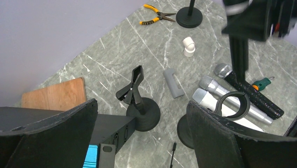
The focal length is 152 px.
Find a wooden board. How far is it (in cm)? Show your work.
Position in the image: (54, 94)
Edge pixels: (23, 107), (85, 90)
Size in pixels = √((85 - 23)² + (107 - 90)²) = 64 px
Real size ≈ 21.9 cm
Depth = focal length × real size / size in pixels = 152 × 21.9 / 64 = 52.0 cm
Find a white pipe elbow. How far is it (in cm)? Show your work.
Position in the image: (189, 46)
Edge pixels: (188, 36), (190, 56)
Size in pixels = √((190 - 188)² + (56 - 36)²) = 20 px
Real size ≈ 7.1 cm
Depth = focal length × real size / size in pixels = 152 × 7.1 / 20 = 54.0 cm
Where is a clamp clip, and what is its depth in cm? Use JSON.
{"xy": [132, 87], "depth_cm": 28.6}
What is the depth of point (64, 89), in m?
0.532
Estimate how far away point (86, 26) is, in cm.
55.4
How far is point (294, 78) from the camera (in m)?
0.508
